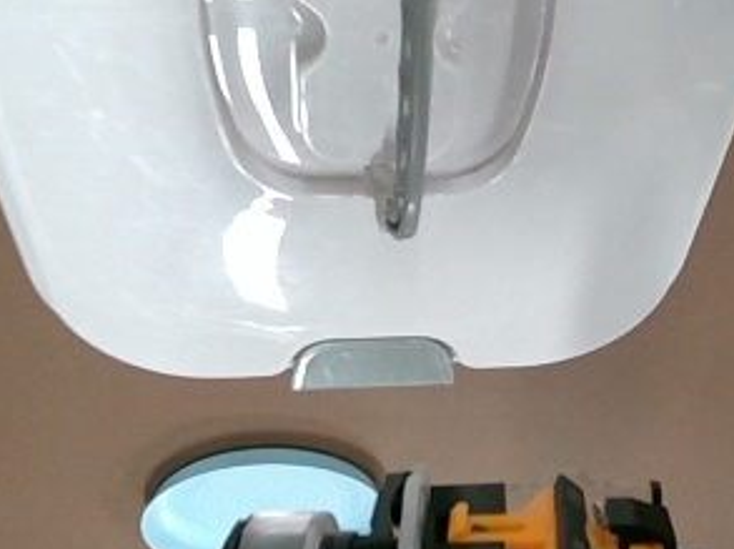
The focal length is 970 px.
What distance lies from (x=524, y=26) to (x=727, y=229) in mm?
337

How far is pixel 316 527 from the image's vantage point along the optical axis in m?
0.145

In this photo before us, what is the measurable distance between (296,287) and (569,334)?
0.362 feet

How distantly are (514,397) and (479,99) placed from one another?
423 millimetres

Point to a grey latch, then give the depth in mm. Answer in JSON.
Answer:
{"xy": [372, 364], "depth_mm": 389}

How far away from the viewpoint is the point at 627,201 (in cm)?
33.1

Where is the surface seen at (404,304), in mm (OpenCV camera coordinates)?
(15, 11, 366)

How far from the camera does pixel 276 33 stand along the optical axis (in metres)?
0.279

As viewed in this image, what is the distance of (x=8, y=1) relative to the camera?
26.5 cm

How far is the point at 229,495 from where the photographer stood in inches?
29.20

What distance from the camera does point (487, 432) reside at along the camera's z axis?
0.722 metres

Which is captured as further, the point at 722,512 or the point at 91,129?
the point at 722,512

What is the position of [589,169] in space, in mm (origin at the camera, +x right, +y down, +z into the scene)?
(75, -35, 319)

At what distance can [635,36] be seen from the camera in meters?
0.279

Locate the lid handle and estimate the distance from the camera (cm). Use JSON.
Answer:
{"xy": [414, 11], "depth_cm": 24.3}

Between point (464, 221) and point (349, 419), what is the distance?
38.5 cm

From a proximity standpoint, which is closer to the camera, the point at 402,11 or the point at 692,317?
the point at 402,11

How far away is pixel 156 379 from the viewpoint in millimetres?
652

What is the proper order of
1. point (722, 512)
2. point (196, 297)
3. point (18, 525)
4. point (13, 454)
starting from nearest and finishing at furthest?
point (196, 297), point (13, 454), point (18, 525), point (722, 512)
